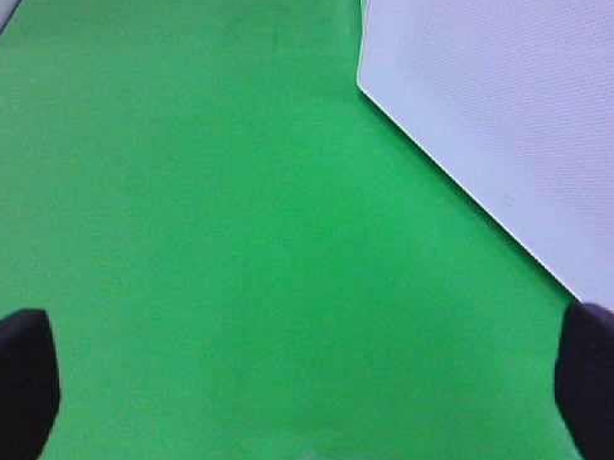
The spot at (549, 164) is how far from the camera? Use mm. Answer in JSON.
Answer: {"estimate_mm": 387}
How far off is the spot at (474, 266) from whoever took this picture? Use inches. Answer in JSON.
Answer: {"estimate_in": 17.5}
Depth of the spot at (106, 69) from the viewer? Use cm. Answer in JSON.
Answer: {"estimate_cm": 57.1}
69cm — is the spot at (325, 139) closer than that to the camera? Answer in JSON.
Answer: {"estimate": true}
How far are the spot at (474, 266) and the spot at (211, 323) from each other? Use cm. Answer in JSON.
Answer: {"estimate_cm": 18.8}
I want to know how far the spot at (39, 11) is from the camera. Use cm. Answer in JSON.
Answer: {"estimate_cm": 62.6}
